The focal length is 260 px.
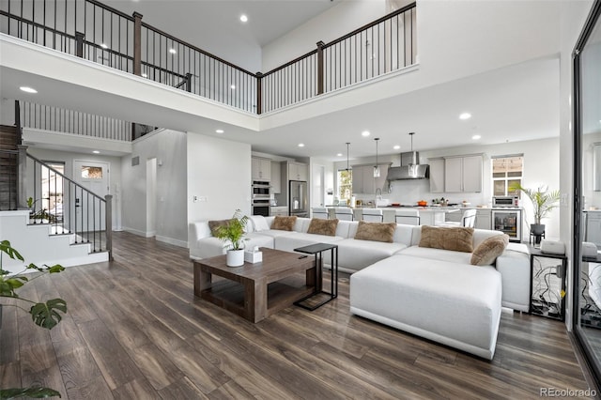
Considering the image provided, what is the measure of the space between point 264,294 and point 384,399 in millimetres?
1389

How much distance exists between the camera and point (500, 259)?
9.14ft

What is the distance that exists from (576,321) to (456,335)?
3.96 ft

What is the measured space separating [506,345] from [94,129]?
35.3 feet

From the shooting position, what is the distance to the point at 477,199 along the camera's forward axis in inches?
298

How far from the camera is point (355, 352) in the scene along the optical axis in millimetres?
2039

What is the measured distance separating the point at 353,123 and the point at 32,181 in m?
9.20

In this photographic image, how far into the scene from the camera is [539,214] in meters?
6.17

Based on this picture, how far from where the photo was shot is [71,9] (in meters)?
5.50

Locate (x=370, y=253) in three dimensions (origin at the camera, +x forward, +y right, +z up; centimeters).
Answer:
(384, 103, -78)

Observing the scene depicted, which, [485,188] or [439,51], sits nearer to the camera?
[439,51]

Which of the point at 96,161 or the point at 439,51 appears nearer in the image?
the point at 439,51

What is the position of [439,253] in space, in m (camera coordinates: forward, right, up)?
(3.37, 1.79, -0.70)

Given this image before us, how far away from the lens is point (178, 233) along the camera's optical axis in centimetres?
643

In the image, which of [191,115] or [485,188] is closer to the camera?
[191,115]

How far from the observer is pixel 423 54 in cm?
338

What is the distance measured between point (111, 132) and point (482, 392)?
10564mm

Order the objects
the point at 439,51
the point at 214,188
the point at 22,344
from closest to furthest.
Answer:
the point at 22,344 → the point at 439,51 → the point at 214,188

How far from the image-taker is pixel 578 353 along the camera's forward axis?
1.99 meters

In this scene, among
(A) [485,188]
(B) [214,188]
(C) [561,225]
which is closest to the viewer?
(C) [561,225]

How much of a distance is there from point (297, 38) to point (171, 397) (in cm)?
711

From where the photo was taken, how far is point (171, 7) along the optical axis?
5.31 meters

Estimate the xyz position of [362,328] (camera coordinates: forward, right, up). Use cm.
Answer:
(242, 57, -119)
